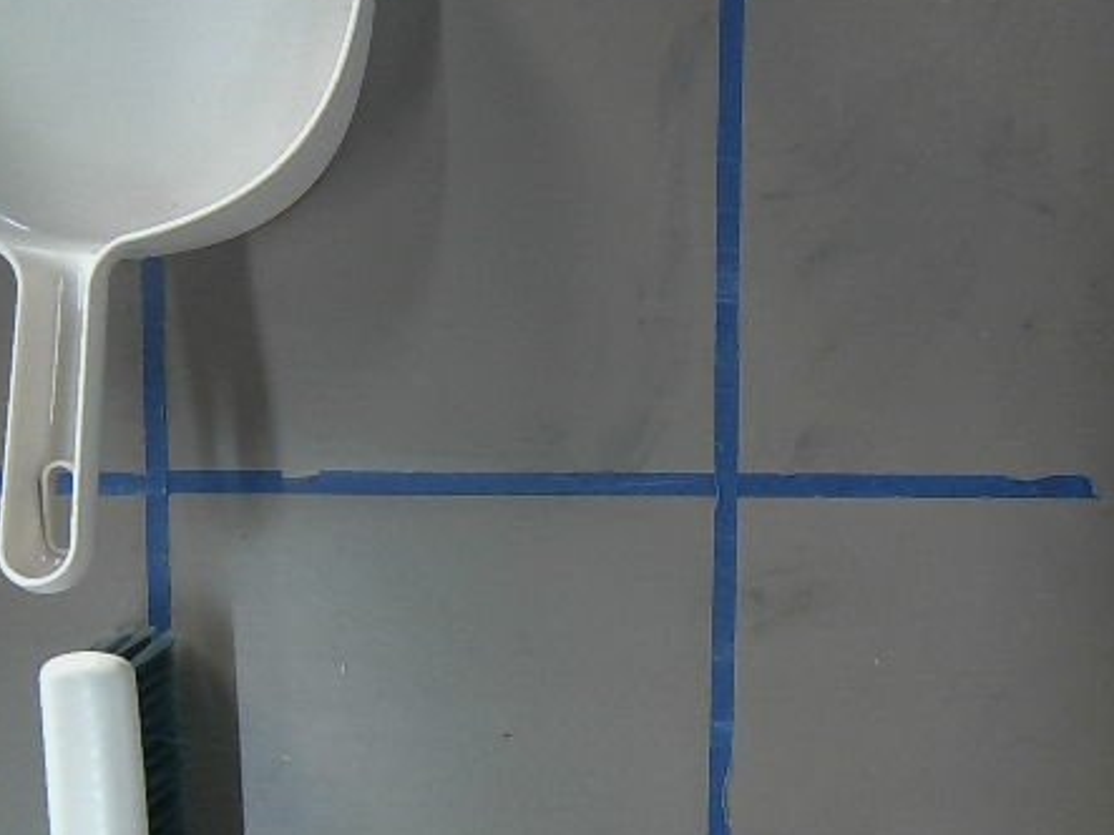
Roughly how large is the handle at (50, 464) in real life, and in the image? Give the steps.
True size ≈ 12.4 cm
Edge pixels: (44, 592), (60, 256)
Size in pixels = √((60 - 44)² + (592 - 256)²) = 336 px
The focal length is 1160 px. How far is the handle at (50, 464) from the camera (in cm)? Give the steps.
Distance from the camera = focal length · true size / size in pixels = 1160 · 12.4 / 336 = 42.8 cm
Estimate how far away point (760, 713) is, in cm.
49.9
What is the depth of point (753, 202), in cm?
48.0
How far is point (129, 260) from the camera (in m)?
0.492
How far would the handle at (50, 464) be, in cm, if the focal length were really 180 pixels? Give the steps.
Distance from the camera = focal length · true size / size in pixels = 180 · 12.4 / 336 = 6.6 cm
